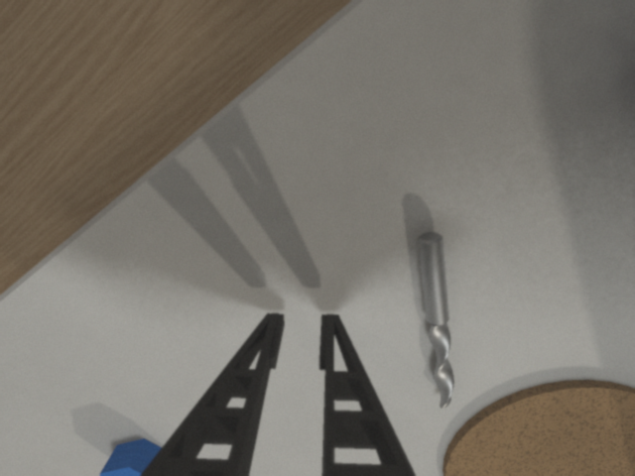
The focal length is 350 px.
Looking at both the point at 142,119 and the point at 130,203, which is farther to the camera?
the point at 142,119

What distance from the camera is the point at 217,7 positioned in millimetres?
847

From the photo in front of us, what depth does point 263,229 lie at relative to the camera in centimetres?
11.8

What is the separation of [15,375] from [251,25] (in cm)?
91.8

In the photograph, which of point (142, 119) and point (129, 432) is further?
point (142, 119)

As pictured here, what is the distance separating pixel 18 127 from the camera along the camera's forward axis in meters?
0.979

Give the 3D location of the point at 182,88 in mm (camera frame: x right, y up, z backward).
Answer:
(-357, 393, -923)

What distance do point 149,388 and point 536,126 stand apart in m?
0.172

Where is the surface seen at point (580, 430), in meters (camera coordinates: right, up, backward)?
(0.108, -0.079, -0.143)

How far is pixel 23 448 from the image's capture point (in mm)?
167

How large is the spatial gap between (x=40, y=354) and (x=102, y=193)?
1063 mm

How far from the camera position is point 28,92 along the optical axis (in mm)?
942

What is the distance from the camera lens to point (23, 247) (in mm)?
1131

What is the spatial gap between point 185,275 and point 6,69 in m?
1.196

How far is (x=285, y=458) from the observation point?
0.535 ft

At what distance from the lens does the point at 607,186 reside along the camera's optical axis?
0.108 meters

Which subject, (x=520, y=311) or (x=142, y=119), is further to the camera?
(x=142, y=119)
